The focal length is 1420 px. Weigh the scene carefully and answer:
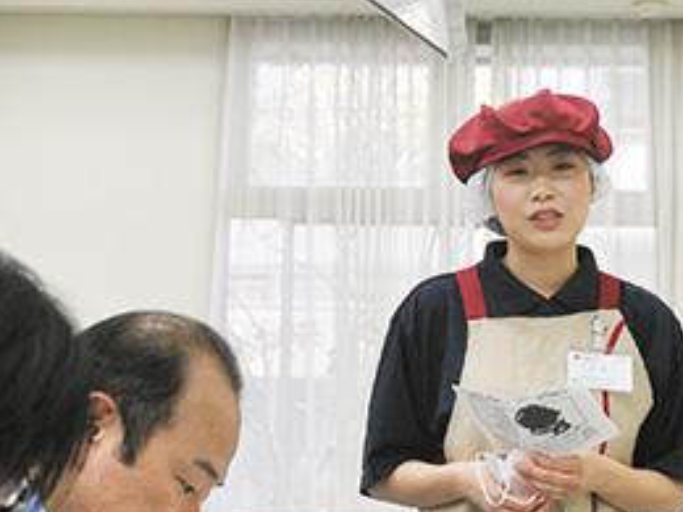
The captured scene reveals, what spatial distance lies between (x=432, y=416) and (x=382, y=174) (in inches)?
136

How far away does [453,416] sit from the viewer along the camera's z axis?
239cm

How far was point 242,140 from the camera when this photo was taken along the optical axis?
5.96m

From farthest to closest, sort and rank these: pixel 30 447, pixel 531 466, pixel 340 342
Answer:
pixel 340 342 > pixel 531 466 > pixel 30 447

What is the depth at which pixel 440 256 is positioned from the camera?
18.9 ft

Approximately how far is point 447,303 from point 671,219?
3.41 m

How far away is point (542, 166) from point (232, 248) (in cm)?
355

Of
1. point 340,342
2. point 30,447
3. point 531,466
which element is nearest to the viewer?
point 30,447

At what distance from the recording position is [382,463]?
2.39 metres

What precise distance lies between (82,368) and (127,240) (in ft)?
16.7

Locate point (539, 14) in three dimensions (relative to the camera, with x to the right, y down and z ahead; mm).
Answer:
(828, -1011, 5857)

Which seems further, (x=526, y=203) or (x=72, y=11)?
(x=72, y=11)

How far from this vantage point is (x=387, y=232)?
580 cm

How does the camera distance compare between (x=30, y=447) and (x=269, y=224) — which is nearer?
(x=30, y=447)

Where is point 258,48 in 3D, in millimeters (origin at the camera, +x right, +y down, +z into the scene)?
(-346, -876, 6019)

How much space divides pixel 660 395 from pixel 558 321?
0.22 m

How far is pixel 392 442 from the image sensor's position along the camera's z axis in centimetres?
240

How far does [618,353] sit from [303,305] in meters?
3.51

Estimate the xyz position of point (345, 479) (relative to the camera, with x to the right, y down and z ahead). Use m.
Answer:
(0.02, 0.89, 5.68)

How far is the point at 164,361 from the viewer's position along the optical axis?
1.63m

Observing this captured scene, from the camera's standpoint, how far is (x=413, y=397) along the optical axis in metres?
2.44

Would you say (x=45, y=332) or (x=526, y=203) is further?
(x=526, y=203)

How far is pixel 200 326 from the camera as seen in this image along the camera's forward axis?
66.5 inches
